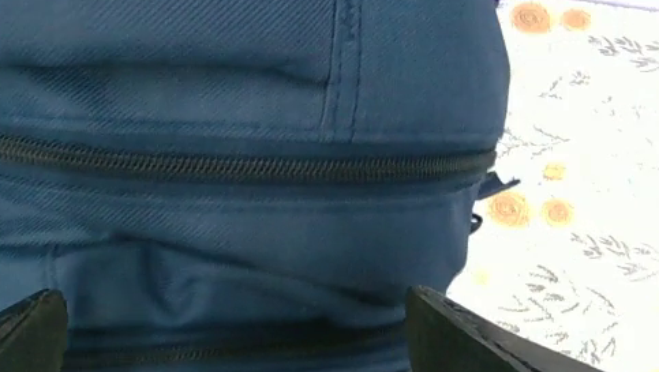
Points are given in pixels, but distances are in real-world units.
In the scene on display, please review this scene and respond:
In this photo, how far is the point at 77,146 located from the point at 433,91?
0.296ft

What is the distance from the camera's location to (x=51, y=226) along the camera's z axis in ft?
0.493

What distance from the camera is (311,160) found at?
0.495ft

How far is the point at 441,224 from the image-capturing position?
0.171 metres

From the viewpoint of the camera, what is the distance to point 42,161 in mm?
143

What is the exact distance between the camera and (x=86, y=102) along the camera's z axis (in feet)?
0.458

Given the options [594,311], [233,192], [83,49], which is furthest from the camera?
[594,311]

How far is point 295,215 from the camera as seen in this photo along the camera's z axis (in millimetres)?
156

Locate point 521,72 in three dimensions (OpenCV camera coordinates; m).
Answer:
(0.178, -0.106, 0.600)

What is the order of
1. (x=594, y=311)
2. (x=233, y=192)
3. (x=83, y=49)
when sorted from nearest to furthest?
1. (x=83, y=49)
2. (x=233, y=192)
3. (x=594, y=311)

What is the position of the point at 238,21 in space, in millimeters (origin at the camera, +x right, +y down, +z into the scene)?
(-21, -37, 132)

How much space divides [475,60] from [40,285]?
0.428ft

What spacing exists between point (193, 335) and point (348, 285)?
48 millimetres

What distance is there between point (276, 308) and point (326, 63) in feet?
0.234

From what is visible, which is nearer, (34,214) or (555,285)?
(34,214)

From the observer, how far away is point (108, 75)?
0.454 ft

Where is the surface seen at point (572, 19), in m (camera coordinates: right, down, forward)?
(0.230, -0.159, 0.623)

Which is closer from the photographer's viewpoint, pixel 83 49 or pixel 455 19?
pixel 83 49

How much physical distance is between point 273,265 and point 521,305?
1.311 ft

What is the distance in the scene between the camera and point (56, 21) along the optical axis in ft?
0.412

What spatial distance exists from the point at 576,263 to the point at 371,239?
41.5cm

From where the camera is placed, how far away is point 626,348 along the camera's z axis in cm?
50.1

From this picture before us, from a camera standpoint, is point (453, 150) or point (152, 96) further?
point (453, 150)
